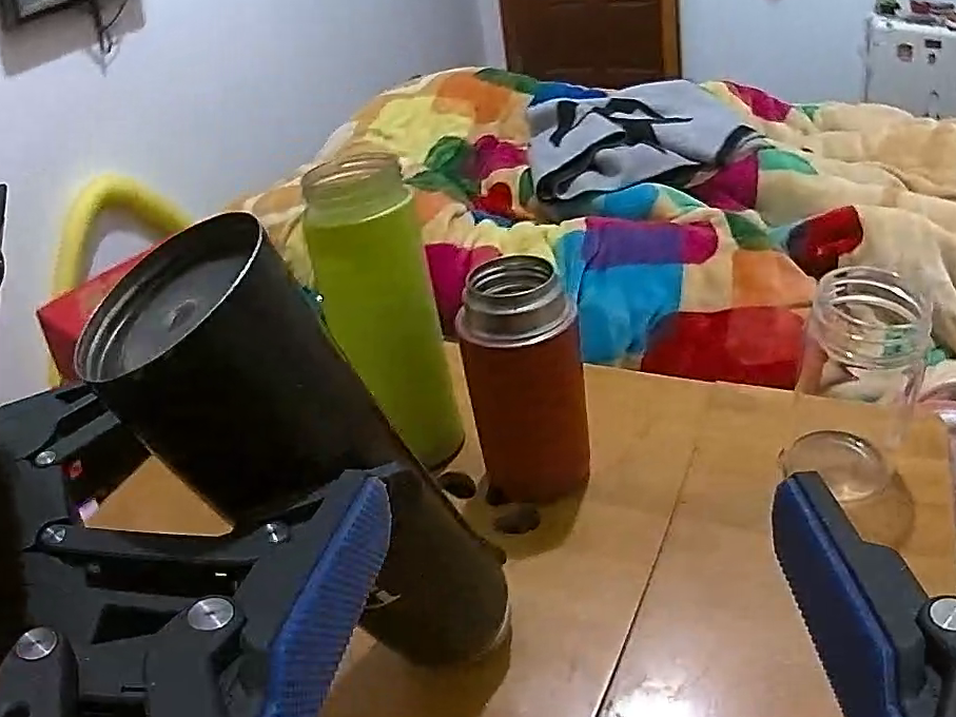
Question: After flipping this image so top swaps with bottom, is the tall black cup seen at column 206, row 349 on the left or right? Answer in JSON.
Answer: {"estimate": "left"}

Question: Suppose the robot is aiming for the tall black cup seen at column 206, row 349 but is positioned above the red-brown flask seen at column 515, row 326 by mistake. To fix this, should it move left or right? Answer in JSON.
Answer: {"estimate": "left"}

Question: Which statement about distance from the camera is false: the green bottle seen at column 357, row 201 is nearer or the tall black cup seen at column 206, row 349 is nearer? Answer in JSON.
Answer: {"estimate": "the green bottle is nearer"}

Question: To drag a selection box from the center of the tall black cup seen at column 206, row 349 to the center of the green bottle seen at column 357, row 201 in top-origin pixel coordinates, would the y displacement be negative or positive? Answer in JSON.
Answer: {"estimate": "negative"}

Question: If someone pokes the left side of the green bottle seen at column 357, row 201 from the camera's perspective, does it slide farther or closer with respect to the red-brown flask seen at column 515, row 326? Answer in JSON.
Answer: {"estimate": "closer"}

